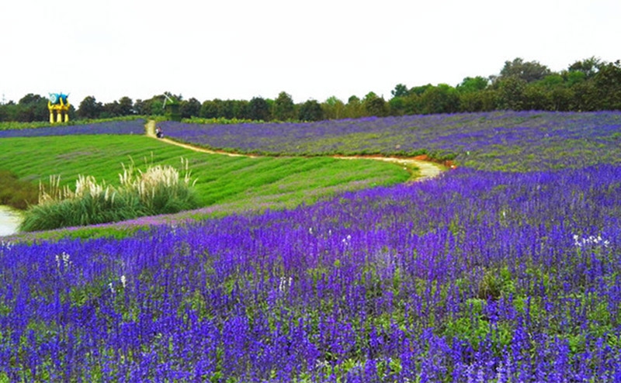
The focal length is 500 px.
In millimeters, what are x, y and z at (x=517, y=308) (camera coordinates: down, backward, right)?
(979, -4188, 1721)

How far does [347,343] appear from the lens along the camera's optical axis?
3893mm

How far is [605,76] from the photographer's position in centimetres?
4203

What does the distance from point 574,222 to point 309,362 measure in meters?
4.77

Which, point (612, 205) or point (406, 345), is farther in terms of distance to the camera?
point (612, 205)

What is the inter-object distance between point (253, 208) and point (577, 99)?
136 ft

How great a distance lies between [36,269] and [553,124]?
2635cm

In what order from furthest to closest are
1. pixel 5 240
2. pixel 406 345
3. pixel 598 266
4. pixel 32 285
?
1. pixel 5 240
2. pixel 32 285
3. pixel 598 266
4. pixel 406 345

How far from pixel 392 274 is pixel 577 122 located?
25.0 meters

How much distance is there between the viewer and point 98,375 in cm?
360

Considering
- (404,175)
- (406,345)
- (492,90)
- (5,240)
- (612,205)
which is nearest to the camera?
(406,345)

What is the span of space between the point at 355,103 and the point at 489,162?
51.0 meters

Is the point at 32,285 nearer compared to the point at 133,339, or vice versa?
the point at 133,339

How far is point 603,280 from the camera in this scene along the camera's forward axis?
4555 mm

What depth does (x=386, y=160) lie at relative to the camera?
22922mm

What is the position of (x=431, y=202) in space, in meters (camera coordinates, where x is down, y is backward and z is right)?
(0.21, -9.53, 2.30)

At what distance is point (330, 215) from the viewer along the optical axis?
9.40 meters

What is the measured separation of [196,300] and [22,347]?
5.04 feet

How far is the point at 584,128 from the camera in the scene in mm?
23000

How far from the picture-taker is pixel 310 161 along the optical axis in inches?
990

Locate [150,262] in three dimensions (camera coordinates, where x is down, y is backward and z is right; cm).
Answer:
(91, -647, -206)

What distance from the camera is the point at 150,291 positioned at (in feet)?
17.9

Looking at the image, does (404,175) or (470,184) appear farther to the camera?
(404,175)
